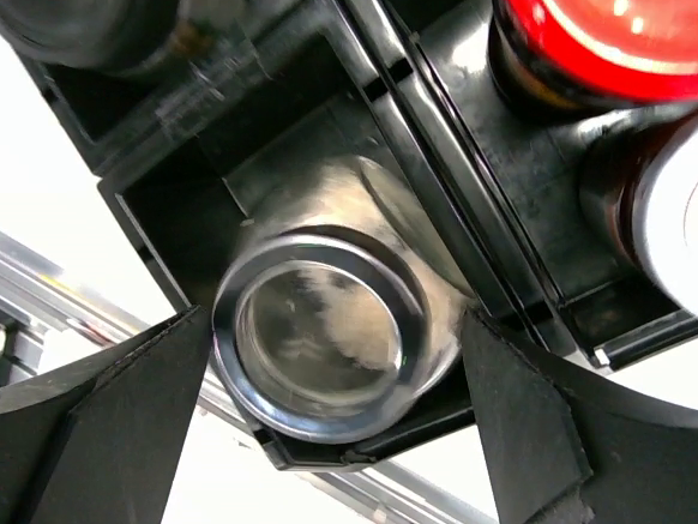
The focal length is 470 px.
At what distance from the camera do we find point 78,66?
0.480ft

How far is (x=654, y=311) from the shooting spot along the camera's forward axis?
18.1cm

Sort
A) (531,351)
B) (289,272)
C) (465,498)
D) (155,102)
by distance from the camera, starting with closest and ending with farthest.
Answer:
(531,351) → (289,272) → (155,102) → (465,498)

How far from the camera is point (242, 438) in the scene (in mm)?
297

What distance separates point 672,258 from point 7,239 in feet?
1.21

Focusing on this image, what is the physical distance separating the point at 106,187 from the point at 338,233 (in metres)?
0.11

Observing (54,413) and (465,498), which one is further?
(465,498)

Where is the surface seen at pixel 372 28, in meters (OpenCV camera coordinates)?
(0.007, -0.072, 0.145)

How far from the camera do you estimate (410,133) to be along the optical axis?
150 mm

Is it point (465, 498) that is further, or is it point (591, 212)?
point (465, 498)

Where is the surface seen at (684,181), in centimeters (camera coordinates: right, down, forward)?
(8.4, -2.0, 11.5)

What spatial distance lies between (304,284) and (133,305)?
20.2cm

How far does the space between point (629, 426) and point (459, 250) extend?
0.322 feet

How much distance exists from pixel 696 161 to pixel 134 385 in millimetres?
141

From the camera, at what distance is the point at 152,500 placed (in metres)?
0.11

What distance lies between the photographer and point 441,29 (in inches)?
8.17

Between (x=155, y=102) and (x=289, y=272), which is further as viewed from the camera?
(x=155, y=102)

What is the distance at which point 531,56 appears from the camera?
9.6cm

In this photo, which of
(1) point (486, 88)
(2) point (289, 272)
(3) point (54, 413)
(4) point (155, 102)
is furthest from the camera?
(1) point (486, 88)

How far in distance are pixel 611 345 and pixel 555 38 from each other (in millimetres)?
140

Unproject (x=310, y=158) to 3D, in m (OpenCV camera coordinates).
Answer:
(-0.020, -0.052, 0.239)

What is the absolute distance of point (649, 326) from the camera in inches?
6.96

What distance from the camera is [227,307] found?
0.14 meters
